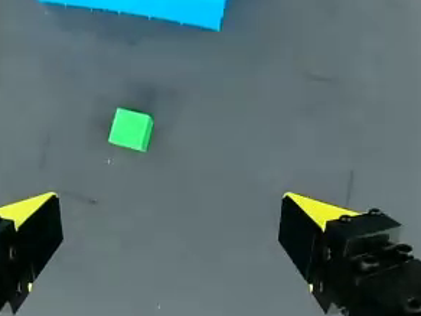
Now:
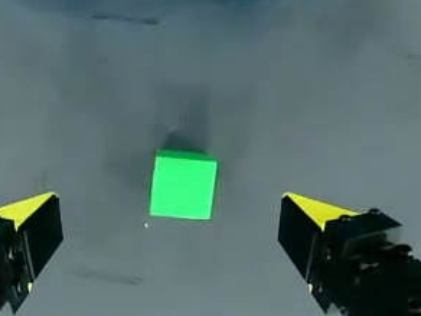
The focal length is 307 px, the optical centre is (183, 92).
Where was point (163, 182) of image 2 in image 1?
[119, 123]
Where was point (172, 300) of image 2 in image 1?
[116, 221]
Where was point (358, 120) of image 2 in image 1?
[257, 113]
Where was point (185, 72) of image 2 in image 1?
[146, 73]
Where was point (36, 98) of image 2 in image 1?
[60, 79]
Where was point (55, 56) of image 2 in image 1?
[75, 58]
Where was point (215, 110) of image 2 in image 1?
[160, 96]
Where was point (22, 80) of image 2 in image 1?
[54, 68]
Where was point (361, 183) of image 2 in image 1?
[258, 158]
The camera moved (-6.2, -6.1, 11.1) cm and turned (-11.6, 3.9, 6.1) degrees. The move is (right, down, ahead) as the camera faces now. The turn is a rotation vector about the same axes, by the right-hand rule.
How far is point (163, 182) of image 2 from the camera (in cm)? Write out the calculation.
Same point in image 1: (119, 123)
Lens distortion: small
Without the rotation = (119, 123) rotated by (11.6, -3.9, -6.1) degrees = (97, 69)
Disparity in y = 69 - 182 = -113 px
Pixels from centre = 69 - 92 = -23 px
Depth = (focal length × move down - pixels from centre × move ahead) / disparity = (307 × (-6.1) - (-23) × 11.1) / (-113) = (-1872.7 - (-255.3)) / (-113) = -1617.4 / (-113) = 14.3 cm
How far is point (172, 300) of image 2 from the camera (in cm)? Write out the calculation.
Same point in image 1: (116, 221)
Lens distortion: too large to triangulate
Depth by eye ≈ 16.0 cm
